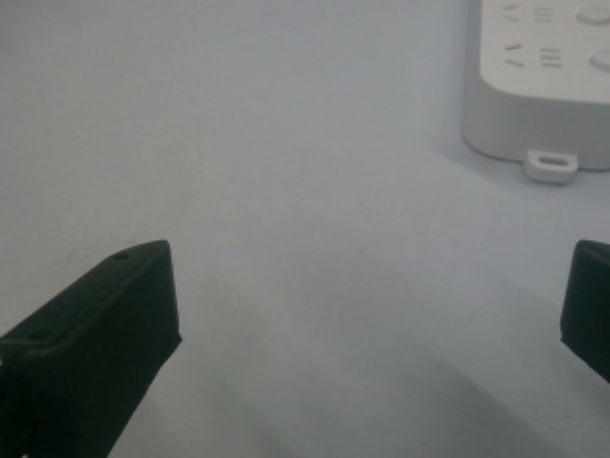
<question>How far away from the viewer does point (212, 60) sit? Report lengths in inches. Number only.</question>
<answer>9.7</answer>
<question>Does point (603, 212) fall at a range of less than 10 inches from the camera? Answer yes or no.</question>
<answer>Yes</answer>
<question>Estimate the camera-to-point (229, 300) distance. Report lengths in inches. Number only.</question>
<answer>5.4</answer>
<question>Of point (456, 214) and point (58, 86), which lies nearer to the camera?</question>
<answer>point (456, 214)</answer>
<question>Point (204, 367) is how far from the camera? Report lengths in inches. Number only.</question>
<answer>4.9</answer>
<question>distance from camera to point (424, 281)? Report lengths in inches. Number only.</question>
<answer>5.4</answer>
